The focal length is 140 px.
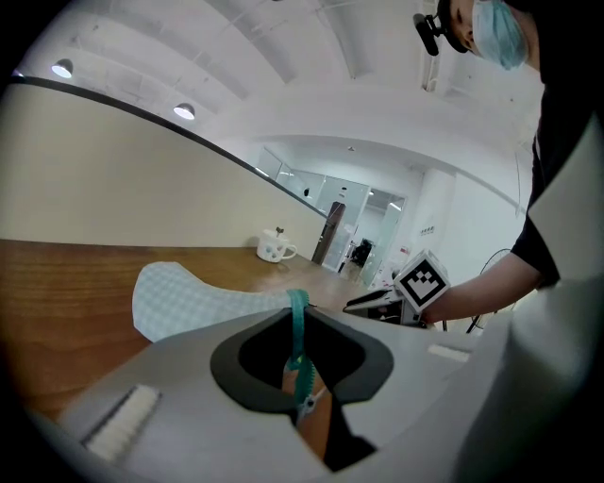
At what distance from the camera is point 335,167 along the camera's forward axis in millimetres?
3717

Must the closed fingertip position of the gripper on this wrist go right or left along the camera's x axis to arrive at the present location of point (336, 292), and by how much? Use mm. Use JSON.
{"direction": "right", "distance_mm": 109}

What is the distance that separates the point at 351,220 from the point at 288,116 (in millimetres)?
2804

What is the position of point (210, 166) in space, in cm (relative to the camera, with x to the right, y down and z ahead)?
(-21.4, -18.0, 29.5)

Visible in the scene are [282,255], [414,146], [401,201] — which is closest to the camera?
[282,255]

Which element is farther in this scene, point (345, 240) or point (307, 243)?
point (345, 240)

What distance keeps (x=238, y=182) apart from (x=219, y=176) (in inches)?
2.53

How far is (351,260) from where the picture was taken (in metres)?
4.08

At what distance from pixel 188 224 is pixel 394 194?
13.290ft

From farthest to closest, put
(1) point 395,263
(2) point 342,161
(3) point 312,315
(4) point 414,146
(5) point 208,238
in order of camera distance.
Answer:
(2) point 342,161
(1) point 395,263
(4) point 414,146
(5) point 208,238
(3) point 312,315

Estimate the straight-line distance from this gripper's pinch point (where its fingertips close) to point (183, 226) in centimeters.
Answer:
35.1

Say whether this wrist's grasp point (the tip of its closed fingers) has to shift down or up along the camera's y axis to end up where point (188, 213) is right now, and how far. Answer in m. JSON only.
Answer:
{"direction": "up", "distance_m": 0.116}

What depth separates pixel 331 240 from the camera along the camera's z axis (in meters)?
1.83

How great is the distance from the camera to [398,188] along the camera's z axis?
9.841 feet

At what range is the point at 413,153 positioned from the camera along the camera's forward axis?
1305 millimetres

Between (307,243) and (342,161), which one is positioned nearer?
(307,243)

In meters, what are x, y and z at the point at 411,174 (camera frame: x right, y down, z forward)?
(2.800, -1.612, 2.820)

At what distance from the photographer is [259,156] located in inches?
133.56

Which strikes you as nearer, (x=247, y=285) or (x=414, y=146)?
(x=247, y=285)

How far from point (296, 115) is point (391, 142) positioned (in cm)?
169.9

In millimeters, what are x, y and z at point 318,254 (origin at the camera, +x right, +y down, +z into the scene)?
(247, 179, 1722)

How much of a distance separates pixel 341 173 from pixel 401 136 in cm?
238.5

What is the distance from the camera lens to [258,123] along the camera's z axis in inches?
98.96

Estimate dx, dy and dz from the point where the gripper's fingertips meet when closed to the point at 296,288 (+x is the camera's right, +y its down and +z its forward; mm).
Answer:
(-12, 73, 249)

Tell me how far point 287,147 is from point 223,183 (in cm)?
445.2

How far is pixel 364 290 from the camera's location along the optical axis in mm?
523

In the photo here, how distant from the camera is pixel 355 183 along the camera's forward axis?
3544 millimetres
